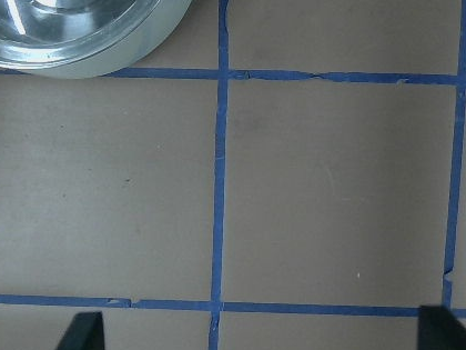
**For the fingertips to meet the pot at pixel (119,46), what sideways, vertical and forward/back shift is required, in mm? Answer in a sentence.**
In the end effector's own frame, reaching the pot takes a move of 90 millimeters left, 98 millimeters up and 248 millimeters forward.

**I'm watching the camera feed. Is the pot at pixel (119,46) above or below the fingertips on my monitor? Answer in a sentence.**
In the picture, the pot at pixel (119,46) is above the fingertips.

